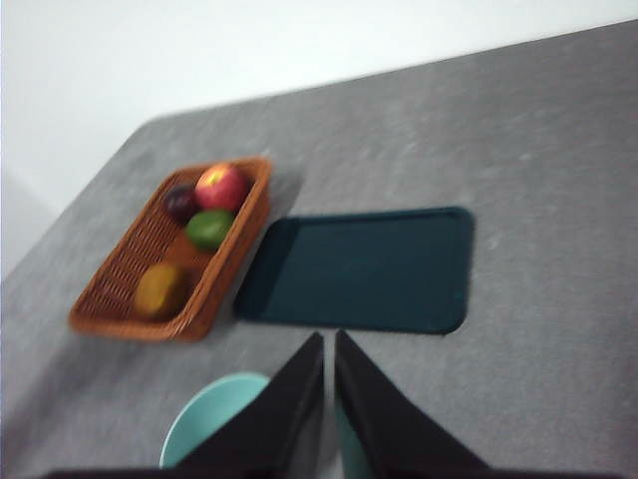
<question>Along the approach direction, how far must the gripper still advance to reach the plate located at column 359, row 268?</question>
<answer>35.6 cm along the approach axis.</answer>
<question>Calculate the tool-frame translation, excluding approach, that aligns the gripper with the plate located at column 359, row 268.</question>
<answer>It's 3.6 cm right and 14.4 cm down.</answer>
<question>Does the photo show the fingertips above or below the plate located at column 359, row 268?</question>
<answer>The fingertips appear below the plate located at column 359, row 268 in the photo.</answer>
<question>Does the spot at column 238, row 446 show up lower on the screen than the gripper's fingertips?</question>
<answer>Yes.</answer>
